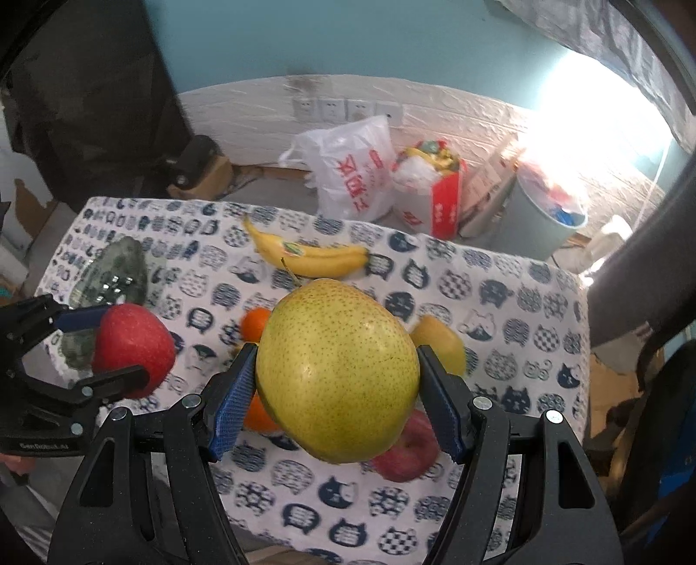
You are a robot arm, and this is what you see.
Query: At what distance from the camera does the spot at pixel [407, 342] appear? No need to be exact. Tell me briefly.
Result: Somewhere near 95 millimetres.
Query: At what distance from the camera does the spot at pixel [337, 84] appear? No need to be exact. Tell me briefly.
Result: Somewhere near 620 millimetres.
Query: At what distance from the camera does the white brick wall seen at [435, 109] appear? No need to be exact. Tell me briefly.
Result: Somewhere near 598 millimetres.
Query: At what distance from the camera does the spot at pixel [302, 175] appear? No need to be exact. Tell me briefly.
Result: Somewhere near 965 millimetres.
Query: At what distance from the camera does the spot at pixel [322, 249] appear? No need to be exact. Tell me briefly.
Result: Somewhere near 314 millimetres.
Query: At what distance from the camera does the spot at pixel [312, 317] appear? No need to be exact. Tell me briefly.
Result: Somewhere near 90 millimetres.
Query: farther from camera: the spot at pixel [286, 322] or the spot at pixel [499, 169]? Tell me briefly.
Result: Looks like the spot at pixel [499, 169].
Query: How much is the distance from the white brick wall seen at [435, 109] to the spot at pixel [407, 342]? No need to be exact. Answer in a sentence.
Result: It's about 753 millimetres.
